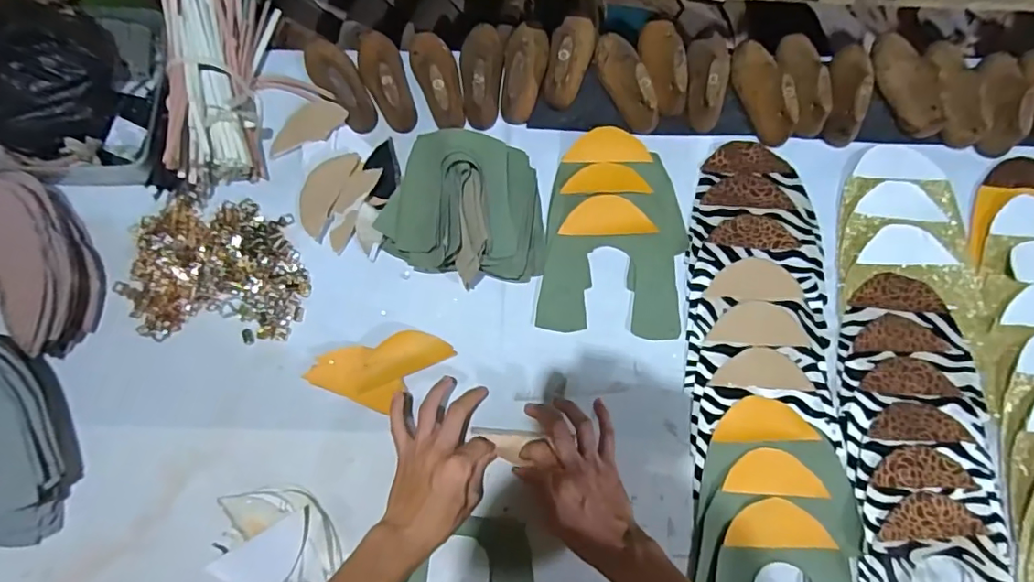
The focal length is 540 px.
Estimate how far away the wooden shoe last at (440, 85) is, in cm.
63.7
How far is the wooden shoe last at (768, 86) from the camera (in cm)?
63.0
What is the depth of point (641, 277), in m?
0.59
